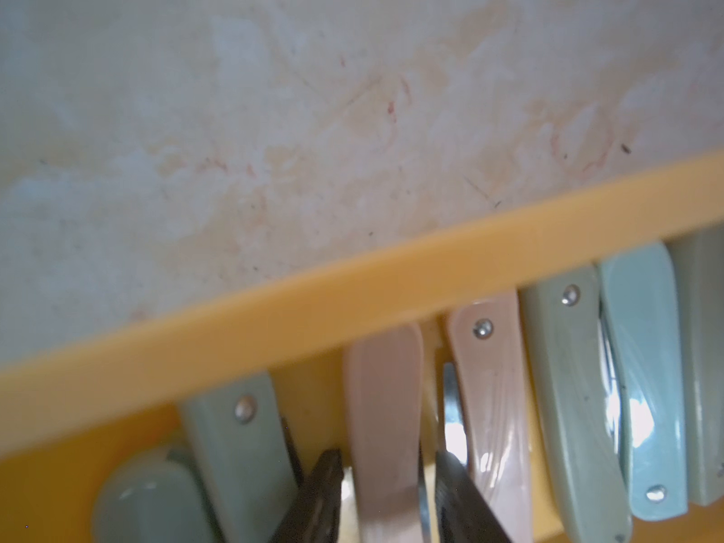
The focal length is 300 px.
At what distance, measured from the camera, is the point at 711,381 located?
0.089m

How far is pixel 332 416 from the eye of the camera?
0.086m

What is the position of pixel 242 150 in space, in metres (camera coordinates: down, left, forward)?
(-0.028, 0.029, 0.077)

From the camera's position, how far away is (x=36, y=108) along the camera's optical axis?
0.072m

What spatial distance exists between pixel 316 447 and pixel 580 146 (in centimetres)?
11.2

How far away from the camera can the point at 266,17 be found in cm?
7.4

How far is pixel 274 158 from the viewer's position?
78mm

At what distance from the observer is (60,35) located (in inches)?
2.77

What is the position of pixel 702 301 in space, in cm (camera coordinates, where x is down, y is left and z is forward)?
(0.8, -10.2, 8.6)

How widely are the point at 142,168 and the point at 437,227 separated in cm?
7.5

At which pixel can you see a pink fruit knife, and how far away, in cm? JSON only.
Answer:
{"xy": [384, 399], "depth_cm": 8.0}

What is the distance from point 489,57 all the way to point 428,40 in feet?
0.056

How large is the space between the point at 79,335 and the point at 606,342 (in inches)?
5.67

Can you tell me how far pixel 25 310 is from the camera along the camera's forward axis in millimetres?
77

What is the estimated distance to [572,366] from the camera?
86mm
